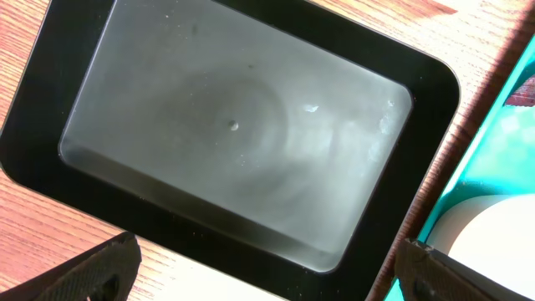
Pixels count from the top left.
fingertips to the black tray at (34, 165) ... 20.5 centimeters
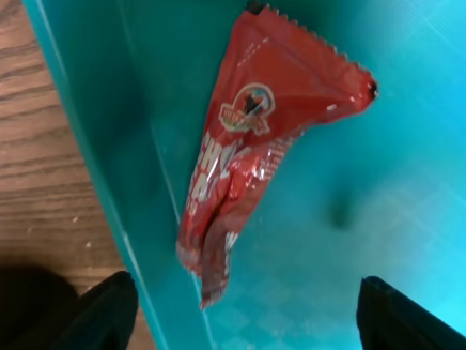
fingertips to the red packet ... 5.7 centimeters
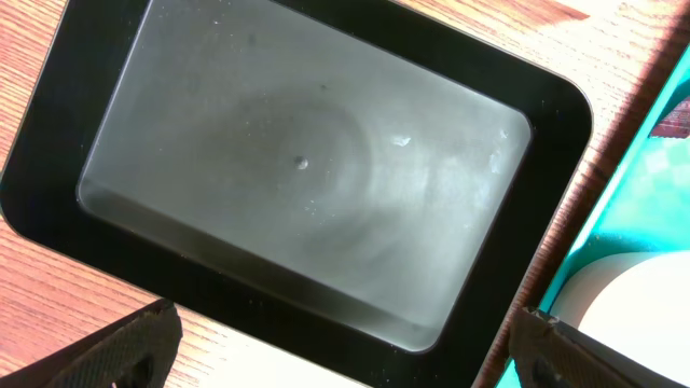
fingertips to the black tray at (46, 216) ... 20.4 centimeters
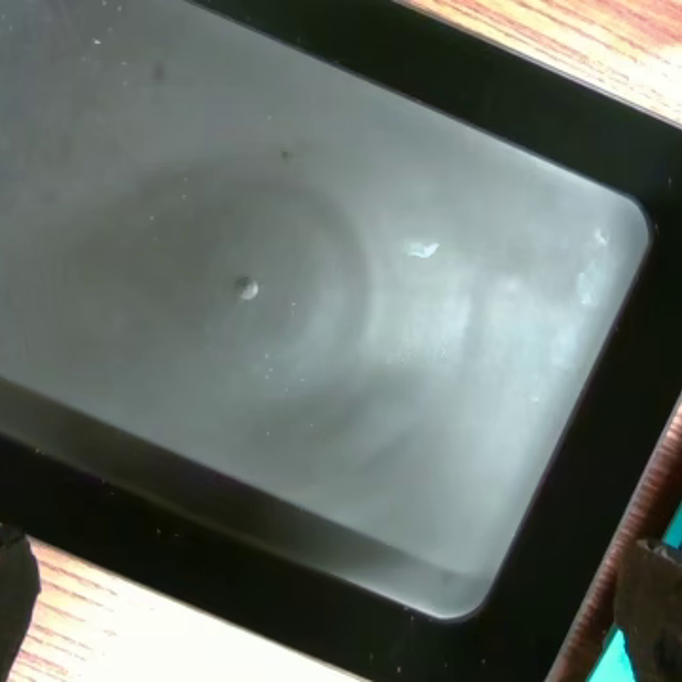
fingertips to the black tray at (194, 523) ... 14.2 centimeters
